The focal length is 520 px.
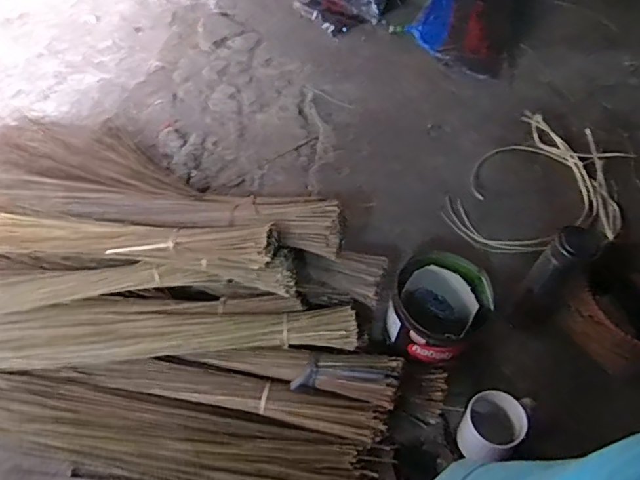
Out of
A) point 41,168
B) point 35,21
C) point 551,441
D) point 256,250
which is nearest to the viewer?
point 256,250

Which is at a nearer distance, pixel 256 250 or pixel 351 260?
pixel 256 250

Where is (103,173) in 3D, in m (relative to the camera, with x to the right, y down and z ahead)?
(-0.448, -0.138, 1.073)

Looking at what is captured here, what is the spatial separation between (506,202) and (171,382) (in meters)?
0.739

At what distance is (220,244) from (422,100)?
79.3 centimetres

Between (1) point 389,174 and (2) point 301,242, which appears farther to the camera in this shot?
(1) point 389,174

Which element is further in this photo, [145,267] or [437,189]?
[437,189]

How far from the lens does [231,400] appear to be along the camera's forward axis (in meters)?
0.786

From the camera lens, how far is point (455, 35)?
141.3 cm

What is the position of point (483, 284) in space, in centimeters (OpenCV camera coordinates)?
(25.2, 6.9, 79.8)

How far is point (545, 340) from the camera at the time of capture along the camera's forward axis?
895 mm

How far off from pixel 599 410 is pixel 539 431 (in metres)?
0.099

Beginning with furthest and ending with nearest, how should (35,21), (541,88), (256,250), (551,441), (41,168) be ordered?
(35,21) → (541,88) → (41,168) → (551,441) → (256,250)

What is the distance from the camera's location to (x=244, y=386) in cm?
79.0

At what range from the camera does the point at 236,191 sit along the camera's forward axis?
42.84 inches

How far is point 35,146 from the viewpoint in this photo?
109.4 centimetres

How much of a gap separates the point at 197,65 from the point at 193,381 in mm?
948

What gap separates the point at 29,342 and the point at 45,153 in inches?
17.67

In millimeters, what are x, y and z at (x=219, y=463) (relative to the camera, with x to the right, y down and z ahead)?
(-145, 324, 749)

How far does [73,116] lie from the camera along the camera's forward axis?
5.364ft

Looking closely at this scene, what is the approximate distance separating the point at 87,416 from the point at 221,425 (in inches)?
7.96

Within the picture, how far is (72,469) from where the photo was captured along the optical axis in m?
0.740

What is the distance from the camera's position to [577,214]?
42.16 inches
